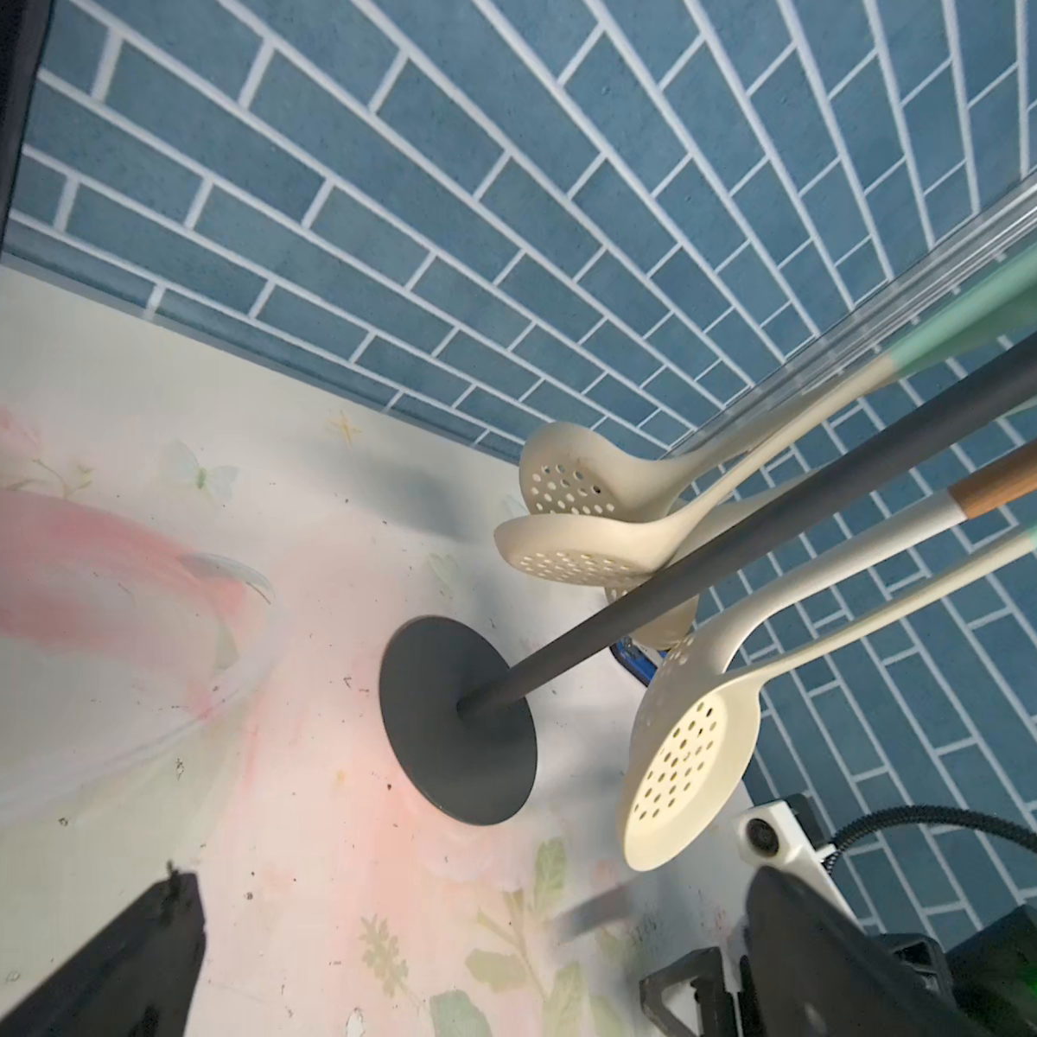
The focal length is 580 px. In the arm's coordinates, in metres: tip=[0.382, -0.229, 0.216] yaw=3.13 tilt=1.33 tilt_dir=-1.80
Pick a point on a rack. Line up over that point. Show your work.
Rack: pixel (451, 719)
Going straight down, the gripper lands at: (82, 1032)
Error right in the image ≈ 0.156 m
Error up in the image ≈ 0.170 m
Image right, in the arm's axes = (cos(yaw), sin(yaw)) = (cos(3.13), sin(3.13)) = (-1.000, 0.012)
Image up, in the arm's axes = (-sin(yaw), cos(yaw)) = (-0.012, -1.000)
Move = error right × image right + error up × image up = 0.156 × (-1.000, 0.012) + 0.170 × (-0.012, -1.000) = (-0.158, -0.168) m
Goal = tip + move = (0.382, -0.229) + (-0.158, -0.168) = (0.224, -0.397) m
Distance to move = √((-0.158)² + (-0.168)²) = 0.231 m
Lined up before moving (within 0.02 m)? 0.231 ≥ 0.02, so no
